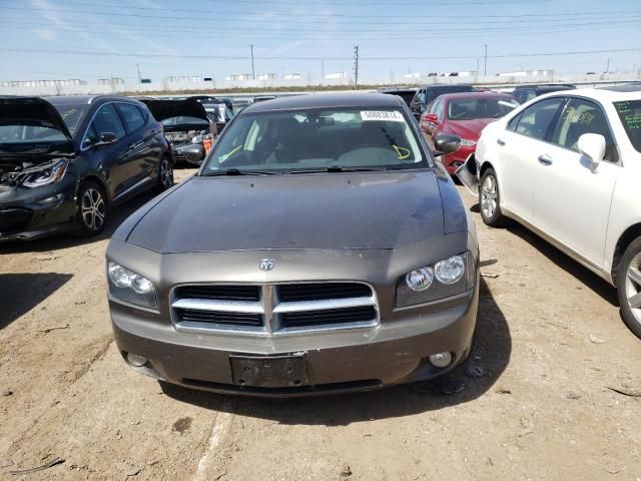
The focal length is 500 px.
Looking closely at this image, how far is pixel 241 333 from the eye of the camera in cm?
229

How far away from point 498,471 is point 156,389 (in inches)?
74.1

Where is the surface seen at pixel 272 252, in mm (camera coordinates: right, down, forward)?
(-220, 53, 2324)

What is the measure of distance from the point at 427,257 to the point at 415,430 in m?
0.87

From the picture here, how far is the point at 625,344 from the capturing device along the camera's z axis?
126 inches

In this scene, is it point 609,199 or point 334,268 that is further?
point 609,199

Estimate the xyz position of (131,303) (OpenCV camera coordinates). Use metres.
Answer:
(-0.94, 0.31, 2.49)

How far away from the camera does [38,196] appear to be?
552cm

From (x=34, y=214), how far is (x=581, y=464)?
5.51 meters

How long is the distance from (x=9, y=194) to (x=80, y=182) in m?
0.79

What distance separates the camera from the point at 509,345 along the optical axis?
3230 millimetres

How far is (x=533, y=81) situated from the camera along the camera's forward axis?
2004 inches

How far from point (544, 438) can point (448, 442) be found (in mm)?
458

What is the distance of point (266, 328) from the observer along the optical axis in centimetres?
227

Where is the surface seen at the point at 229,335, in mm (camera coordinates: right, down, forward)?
(-413, 432, 2293)

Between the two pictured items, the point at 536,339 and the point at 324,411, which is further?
the point at 536,339

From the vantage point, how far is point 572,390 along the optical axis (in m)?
2.76

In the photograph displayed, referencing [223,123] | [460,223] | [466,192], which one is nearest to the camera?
[460,223]

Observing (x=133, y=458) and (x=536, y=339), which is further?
(x=536, y=339)

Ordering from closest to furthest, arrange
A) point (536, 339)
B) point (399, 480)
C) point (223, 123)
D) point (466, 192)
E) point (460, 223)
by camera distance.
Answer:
point (399, 480), point (460, 223), point (536, 339), point (466, 192), point (223, 123)

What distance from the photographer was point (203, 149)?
4.42 m

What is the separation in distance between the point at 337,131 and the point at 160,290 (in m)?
1.97

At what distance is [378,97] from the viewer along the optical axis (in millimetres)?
4258
